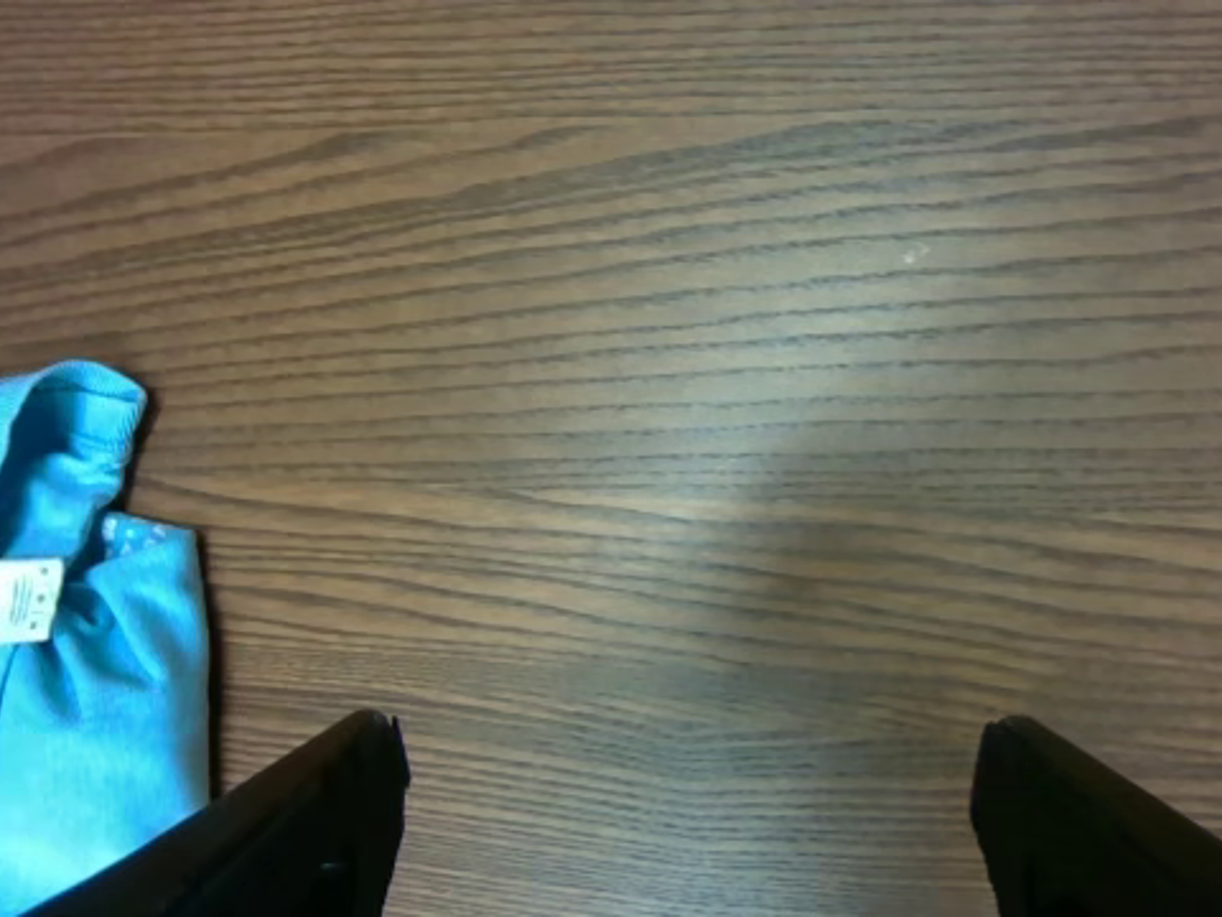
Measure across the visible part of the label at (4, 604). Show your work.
Actual size ~ 2.6 cm
Edge pixels: (3, 560), (6, 642)
Size in the image = sqrt((6 - 3)**2 + (642 - 560)**2) = 82 px
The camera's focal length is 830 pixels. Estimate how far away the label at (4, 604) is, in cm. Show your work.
Depth = focal length * actual size / size in the image = 830 * 2.6 / 82 = 26.3 cm
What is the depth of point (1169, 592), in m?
0.246
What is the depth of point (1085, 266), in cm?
24.7
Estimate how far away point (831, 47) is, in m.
0.256
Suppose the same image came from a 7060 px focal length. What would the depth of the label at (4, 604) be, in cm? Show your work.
Depth = focal length * actual size / size in the image = 7060 * 2.6 / 82 = 223.9 cm
